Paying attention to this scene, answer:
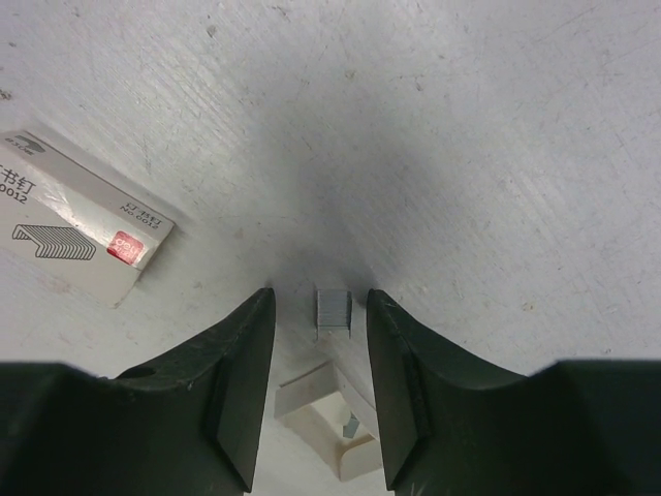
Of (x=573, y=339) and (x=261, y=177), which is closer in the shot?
(x=261, y=177)

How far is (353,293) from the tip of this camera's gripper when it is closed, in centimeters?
1.2

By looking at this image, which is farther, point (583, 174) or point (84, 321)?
point (84, 321)

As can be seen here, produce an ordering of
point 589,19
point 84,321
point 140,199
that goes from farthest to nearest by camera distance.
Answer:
point 84,321 → point 140,199 → point 589,19

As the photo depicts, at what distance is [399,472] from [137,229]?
96mm

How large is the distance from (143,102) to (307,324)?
0.094m

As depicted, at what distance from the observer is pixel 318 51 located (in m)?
0.112

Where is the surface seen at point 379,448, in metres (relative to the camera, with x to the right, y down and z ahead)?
(0.023, 0.090, 0.180)

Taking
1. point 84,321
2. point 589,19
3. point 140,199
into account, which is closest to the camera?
point 589,19

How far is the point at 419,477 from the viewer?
74mm

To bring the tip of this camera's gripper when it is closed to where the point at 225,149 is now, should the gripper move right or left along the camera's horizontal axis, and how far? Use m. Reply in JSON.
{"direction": "left", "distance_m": 0.029}

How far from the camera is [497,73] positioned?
0.376 ft

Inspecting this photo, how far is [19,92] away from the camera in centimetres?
11.7

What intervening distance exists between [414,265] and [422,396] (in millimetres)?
78

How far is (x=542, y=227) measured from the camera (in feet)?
0.449

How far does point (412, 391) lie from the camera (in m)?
0.073

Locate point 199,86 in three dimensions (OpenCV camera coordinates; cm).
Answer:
(-3.7, -4.6, 11.6)

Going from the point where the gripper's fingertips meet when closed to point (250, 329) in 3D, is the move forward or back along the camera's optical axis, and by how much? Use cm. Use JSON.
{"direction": "back", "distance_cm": 4.7}

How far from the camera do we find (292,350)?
16.2 cm

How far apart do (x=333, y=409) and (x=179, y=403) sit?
0.137m

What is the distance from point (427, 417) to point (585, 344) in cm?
12.8

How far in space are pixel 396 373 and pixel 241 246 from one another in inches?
2.93

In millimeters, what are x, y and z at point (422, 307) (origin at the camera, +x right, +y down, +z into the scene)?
(35, 23, 152)

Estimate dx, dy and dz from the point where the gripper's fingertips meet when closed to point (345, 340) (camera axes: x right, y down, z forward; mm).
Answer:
(10, 18, 10)

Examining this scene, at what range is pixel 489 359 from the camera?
6.45 inches

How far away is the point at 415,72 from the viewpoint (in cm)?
11.5

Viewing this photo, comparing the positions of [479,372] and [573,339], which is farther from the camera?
[573,339]
